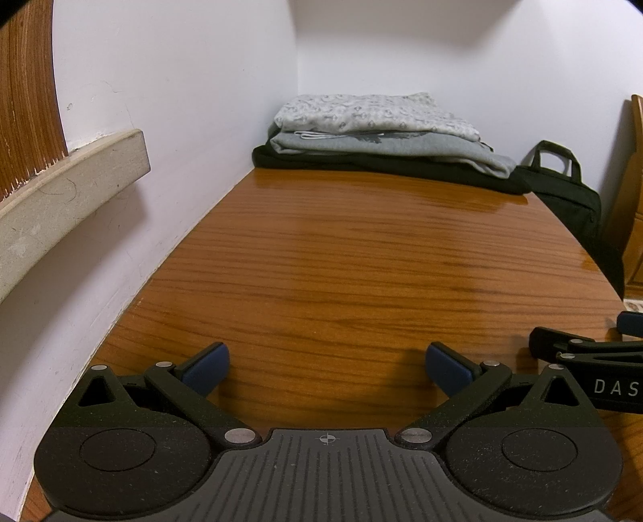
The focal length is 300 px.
Query: Can you tell me which is farther away, the spot at pixel (x=351, y=331) or the white wall at (x=181, y=120)?
Result: white wall at (x=181, y=120)
Query: Distance of the wooden table at (x=342, y=260) from the lens in millimeters? No need to be exact. Leave out the unit.
Result: 220
Query: The patterned white garment at (x=374, y=112) and the spot at pixel (x=310, y=212): which of them is farther from the lens?
Result: patterned white garment at (x=374, y=112)
Query: Work out how far the spot at pixel (x=326, y=155) is from the camera's viewpoint. Answer in millimeters. No need to be exact. Leave out the unit.
Result: 373
Query: What depth would a depth sensor at the camera report for the spot at pixel (x=83, y=300) in millimeters? No need to be exact. Leave out the unit.
Result: 153
Query: closer to camera: the spot at pixel (x=475, y=357) or the spot at pixel (x=239, y=60)?
Result: spot at pixel (x=475, y=357)
Query: How far is the wooden table at (x=342, y=260) from the spot at pixel (x=274, y=308) in millimeters? No need to be exact. Leave out the unit.
Result: 65
Query: how far apart the white wall at (x=181, y=120) and the patterned white garment at (x=374, y=112)
Answer in millimeters. No need to be exact. Leave out the unit.
Result: 251
